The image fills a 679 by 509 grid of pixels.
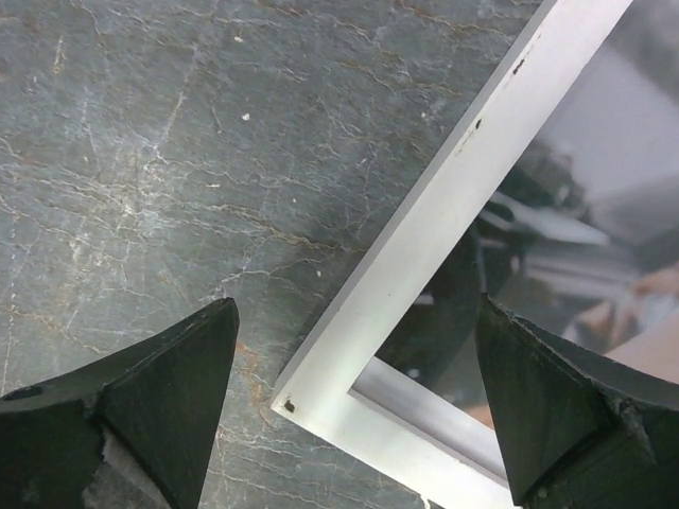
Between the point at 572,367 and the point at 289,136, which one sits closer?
the point at 572,367

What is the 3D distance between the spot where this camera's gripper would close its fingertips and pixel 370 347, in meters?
0.022

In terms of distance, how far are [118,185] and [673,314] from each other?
0.225 meters

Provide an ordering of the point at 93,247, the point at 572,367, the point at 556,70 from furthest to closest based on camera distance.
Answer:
the point at 93,247
the point at 556,70
the point at 572,367

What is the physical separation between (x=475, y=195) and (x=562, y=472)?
3.79 inches

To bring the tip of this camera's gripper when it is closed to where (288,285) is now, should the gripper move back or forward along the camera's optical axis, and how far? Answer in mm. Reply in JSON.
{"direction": "forward", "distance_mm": 29}

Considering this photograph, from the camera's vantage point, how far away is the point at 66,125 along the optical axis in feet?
0.538

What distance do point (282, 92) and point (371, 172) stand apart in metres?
0.043

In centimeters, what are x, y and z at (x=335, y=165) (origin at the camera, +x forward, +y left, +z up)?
(17.0, 0.1, 3.3)

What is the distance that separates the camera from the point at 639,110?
6.58 inches

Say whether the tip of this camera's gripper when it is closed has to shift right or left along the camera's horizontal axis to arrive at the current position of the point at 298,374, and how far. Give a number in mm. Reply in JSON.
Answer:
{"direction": "left", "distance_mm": 19}

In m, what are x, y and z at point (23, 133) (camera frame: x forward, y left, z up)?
(0.164, 0.110, 0.043)

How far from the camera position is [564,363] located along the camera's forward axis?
8.7cm

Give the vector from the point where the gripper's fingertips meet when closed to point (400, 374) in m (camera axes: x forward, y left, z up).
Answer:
(0.029, -0.019, -0.030)

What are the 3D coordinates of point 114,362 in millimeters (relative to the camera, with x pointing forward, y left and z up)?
(94, 46, -22)

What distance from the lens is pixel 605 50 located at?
162 mm

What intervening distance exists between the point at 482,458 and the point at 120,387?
0.153m

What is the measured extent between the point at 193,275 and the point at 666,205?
0.187 metres

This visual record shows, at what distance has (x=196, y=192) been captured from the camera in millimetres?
170

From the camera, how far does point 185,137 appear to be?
166 millimetres

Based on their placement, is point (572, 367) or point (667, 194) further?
point (667, 194)

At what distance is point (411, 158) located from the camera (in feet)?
0.556

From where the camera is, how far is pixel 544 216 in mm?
174

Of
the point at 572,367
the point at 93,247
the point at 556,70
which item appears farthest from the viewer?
the point at 93,247

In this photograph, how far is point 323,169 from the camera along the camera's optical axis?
170 millimetres

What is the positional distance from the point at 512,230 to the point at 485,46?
2.69 inches
